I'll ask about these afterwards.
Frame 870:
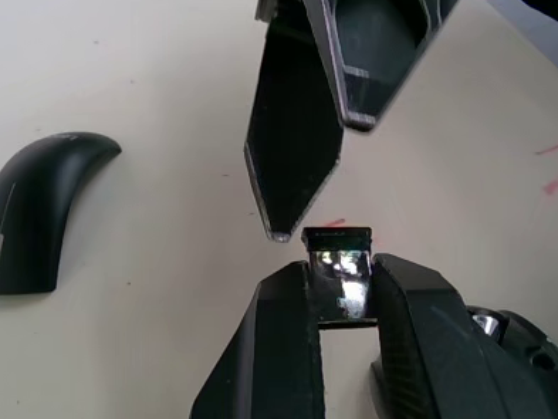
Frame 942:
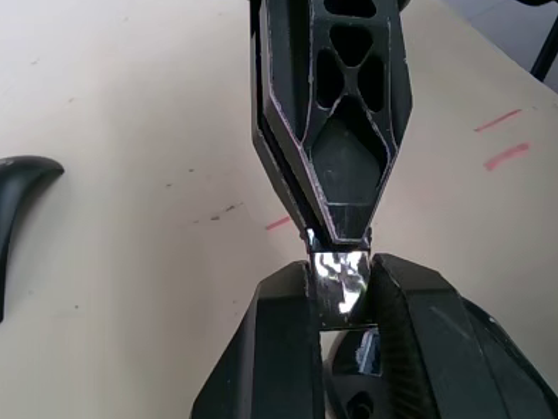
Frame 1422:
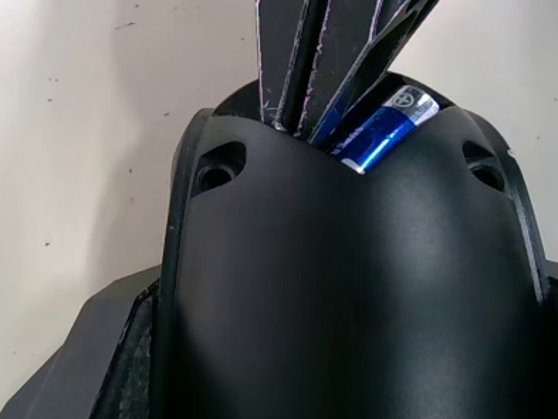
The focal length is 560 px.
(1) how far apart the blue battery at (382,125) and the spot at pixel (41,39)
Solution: about 8.9 cm
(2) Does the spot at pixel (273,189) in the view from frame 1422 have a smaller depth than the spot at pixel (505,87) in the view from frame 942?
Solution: yep
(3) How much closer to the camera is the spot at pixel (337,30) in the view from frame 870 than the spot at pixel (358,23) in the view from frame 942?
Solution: 2.3 cm
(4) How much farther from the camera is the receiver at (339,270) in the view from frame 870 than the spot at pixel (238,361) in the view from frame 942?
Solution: 2.9 cm
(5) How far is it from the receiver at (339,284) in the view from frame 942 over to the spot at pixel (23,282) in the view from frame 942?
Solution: about 23.3 cm
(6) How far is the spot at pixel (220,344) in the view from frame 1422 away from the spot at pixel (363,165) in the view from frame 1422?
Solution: about 3.2 cm
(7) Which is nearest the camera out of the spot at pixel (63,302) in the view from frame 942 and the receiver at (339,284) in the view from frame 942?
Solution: the receiver at (339,284) in the view from frame 942
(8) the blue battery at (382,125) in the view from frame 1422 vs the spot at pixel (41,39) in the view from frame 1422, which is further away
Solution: the spot at pixel (41,39) in the view from frame 1422
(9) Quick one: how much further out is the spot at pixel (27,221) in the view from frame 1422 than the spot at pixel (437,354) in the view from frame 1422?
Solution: about 3.7 cm
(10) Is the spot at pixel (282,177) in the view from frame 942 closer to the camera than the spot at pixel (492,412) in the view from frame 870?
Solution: nope
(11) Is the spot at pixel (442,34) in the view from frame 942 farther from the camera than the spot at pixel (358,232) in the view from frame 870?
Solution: yep
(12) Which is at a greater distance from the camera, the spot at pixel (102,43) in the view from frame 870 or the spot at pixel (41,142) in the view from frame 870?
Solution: the spot at pixel (102,43) in the view from frame 870
